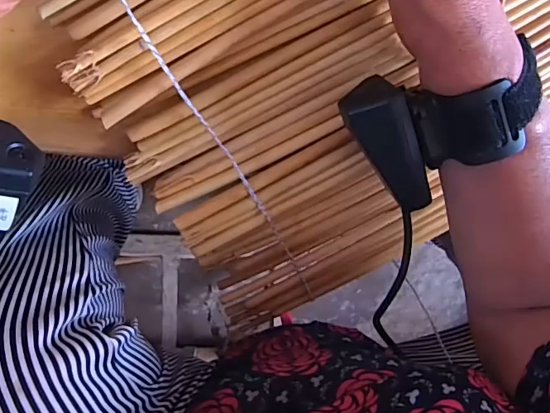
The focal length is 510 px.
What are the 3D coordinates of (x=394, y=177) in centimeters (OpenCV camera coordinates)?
(6.3, -1.4, 26.2)

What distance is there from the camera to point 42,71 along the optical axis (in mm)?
261

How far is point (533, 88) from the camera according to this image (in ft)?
0.735

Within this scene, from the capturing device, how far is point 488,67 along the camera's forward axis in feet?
0.690

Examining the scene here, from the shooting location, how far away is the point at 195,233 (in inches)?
11.85

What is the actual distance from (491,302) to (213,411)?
0.172 m

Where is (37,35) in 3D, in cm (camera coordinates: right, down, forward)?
(-12.8, -9.3, 24.6)

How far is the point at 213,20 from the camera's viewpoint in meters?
0.243

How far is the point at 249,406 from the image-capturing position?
28.2 centimetres

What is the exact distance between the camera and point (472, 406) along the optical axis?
208mm

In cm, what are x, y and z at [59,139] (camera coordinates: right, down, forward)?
(-12.8, -3.9, 28.4)

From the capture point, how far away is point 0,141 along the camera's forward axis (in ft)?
0.633

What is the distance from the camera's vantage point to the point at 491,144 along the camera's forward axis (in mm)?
225
